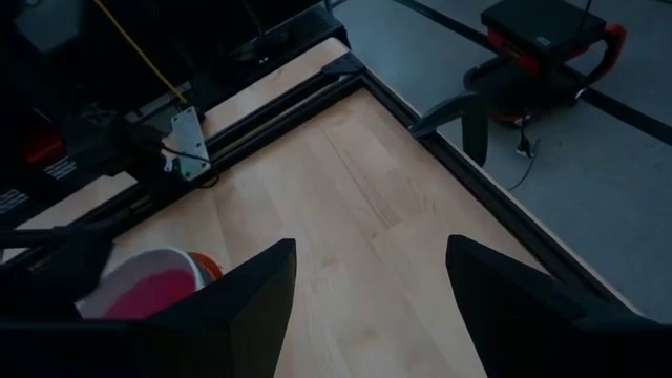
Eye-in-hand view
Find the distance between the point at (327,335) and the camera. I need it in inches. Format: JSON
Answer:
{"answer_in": 14}
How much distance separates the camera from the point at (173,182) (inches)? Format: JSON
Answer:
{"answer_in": 21}
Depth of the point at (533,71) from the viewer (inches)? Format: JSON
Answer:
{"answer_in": 48}
